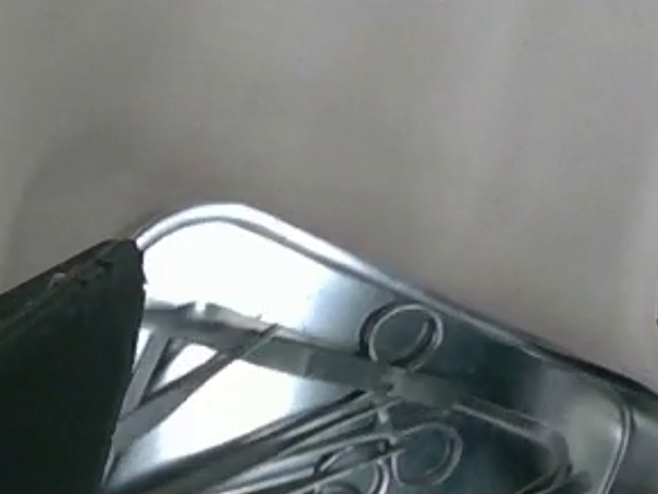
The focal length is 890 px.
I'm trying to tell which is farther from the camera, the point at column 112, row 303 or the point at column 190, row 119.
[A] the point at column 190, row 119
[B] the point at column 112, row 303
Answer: A
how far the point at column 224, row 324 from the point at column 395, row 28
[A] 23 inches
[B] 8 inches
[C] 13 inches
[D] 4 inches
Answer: D
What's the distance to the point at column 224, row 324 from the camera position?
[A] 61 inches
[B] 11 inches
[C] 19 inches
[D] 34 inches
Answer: B
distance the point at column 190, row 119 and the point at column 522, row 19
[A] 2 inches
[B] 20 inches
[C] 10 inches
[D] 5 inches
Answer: D
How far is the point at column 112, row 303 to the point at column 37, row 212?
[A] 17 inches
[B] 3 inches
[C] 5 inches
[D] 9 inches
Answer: C
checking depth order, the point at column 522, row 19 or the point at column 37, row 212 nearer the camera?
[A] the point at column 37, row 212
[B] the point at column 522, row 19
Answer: A
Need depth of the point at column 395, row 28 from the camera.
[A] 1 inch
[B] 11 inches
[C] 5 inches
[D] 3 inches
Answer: B
